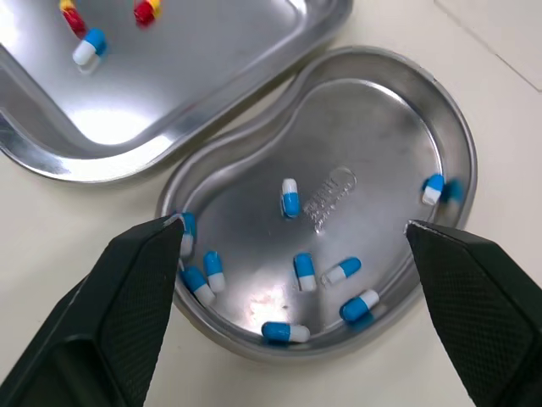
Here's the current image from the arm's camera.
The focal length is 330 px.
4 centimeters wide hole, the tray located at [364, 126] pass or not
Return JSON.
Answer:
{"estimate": false}
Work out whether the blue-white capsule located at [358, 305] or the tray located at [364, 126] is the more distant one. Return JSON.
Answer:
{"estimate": "tray"}
